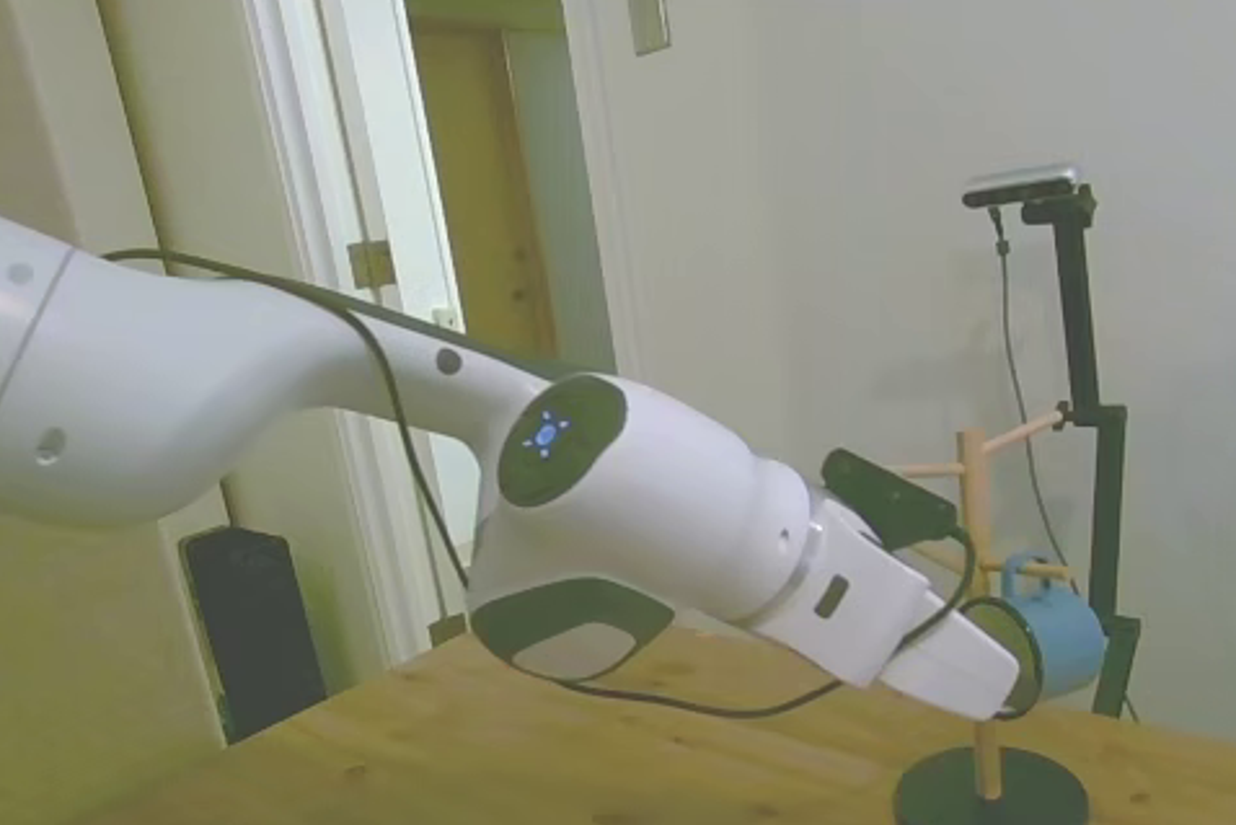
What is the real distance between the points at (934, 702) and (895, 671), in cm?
2.6
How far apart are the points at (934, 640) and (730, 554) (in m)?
0.106
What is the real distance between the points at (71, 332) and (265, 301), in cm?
9.4
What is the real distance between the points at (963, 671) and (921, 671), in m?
0.022
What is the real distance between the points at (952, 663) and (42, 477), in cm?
39.3
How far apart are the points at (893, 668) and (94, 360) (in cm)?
36.1
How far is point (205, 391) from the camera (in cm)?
40.0
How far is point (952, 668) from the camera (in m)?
0.484
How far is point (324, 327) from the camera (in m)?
0.472
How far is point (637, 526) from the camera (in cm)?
44.1
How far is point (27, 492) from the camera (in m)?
0.381
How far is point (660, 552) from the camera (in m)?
0.453
